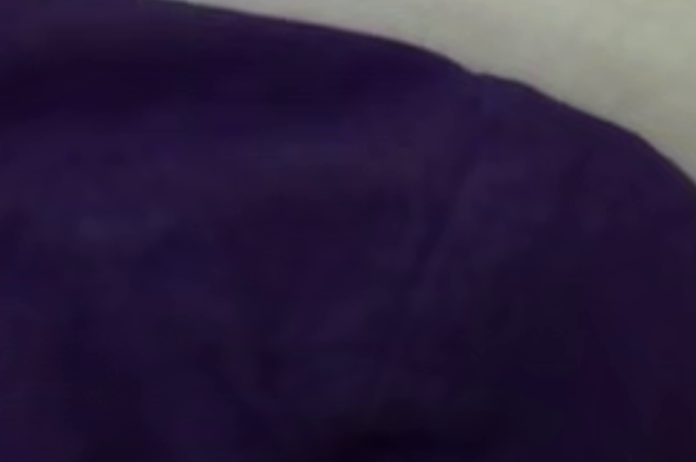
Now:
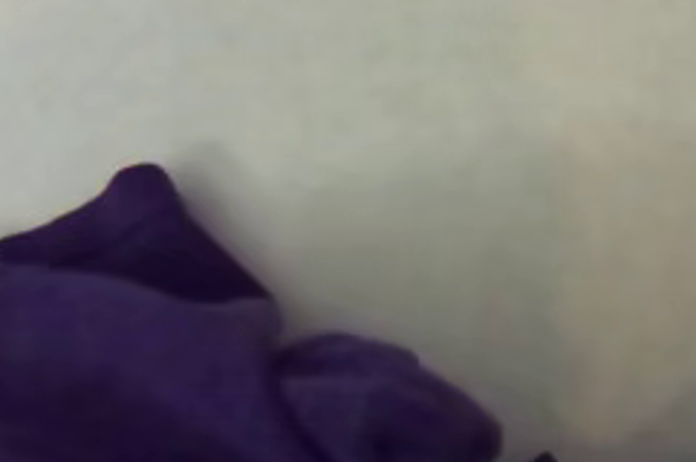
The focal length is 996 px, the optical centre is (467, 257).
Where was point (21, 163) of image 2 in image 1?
out of view
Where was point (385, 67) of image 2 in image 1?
out of view
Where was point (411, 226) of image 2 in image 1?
out of view
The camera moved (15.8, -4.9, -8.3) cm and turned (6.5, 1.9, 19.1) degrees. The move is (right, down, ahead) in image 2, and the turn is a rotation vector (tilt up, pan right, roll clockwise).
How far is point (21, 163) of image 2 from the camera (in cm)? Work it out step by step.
In image 1: out of view, so can't triangulate
Depth ≈ 25.5 cm
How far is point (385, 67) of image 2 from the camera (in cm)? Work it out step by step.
In image 1: out of view, so can't triangulate
Depth ≈ 25.7 cm
